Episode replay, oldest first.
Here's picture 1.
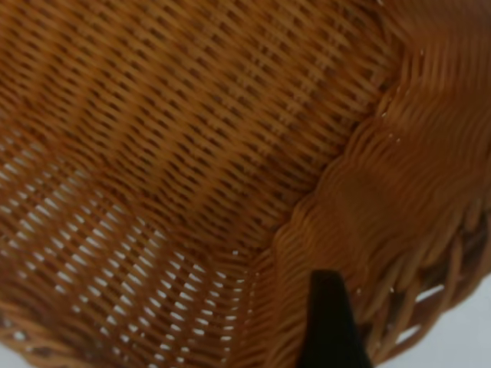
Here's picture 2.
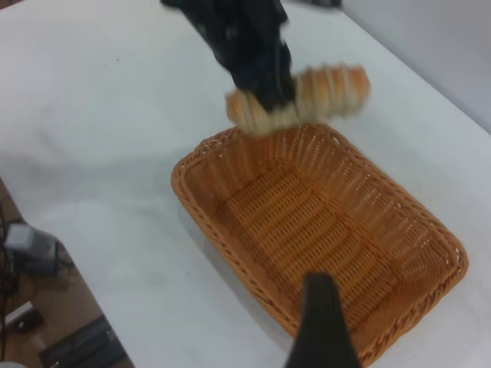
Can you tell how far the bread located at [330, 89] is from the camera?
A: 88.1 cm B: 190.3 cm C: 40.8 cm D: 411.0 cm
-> C
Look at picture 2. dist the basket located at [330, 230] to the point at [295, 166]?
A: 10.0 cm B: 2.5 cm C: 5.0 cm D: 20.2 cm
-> A
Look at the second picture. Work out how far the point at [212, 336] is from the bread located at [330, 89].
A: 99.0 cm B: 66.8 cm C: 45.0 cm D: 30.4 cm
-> D
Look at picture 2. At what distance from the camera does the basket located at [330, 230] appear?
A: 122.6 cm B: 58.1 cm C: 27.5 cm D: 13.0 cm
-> B
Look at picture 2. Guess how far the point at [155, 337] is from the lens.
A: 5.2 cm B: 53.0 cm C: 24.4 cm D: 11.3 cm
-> B
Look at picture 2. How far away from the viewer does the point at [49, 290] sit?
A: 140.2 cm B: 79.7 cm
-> A
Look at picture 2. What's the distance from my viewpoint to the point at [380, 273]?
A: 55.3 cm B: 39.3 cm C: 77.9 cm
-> A
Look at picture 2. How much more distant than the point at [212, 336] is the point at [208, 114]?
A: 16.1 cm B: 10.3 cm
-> A
